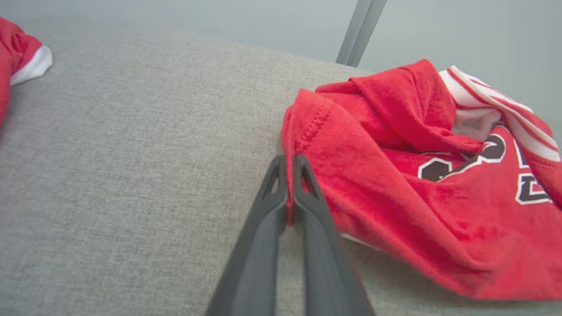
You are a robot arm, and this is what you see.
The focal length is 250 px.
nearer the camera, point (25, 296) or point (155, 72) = point (25, 296)
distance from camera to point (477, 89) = 192 mm
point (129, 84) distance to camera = 213 mm
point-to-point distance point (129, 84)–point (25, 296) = 170 mm
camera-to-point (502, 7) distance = 560 mm
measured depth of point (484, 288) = 132 mm
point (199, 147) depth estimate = 179 mm
